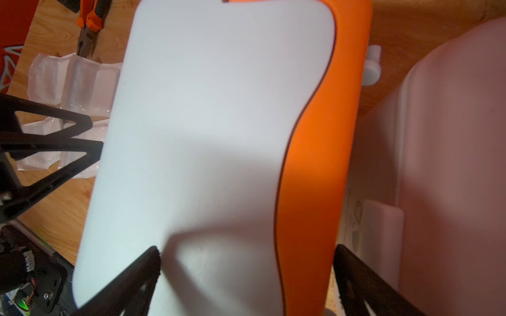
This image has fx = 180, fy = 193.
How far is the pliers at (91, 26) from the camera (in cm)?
36.0
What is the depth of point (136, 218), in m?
0.10
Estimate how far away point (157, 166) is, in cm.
9.7
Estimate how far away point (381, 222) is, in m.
0.09
